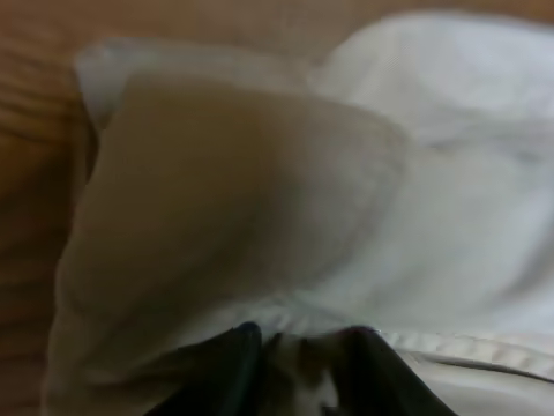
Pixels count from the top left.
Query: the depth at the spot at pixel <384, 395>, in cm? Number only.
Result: 6.3
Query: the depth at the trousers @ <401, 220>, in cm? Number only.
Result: 10.9
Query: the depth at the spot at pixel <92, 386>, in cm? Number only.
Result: 9.9
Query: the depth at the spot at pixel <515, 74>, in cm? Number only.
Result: 11.6
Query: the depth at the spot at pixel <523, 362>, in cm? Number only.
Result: 11.9
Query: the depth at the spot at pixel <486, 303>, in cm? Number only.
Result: 11.4
